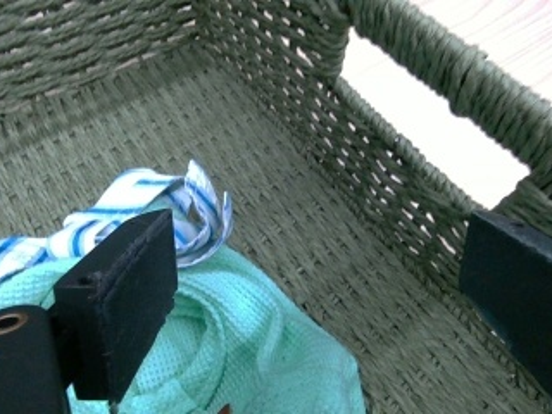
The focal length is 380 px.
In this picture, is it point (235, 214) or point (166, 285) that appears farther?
point (235, 214)

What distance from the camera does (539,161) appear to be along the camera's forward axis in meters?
0.098

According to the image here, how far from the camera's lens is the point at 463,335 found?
0.574 ft

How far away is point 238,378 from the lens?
146 mm

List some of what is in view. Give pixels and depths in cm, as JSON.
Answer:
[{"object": "mint green cloth", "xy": [256, 345], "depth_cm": 14.6}]

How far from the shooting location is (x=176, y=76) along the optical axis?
0.260 meters

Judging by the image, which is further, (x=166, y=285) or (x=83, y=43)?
(x=83, y=43)

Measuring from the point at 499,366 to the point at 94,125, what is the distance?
0.859ft

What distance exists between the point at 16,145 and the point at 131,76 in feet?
0.277

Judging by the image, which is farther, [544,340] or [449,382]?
[449,382]

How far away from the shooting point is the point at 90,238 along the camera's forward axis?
14.8cm

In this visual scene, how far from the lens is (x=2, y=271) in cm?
13.3

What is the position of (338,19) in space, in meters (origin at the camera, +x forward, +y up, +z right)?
(0.134, 0.067, 0.023)

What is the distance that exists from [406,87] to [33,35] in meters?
0.236

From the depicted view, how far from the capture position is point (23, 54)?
223mm

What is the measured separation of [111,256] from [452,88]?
10.0cm

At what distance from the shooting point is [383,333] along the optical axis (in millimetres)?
176

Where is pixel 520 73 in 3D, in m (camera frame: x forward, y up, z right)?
(0.268, 0.098, 0.179)
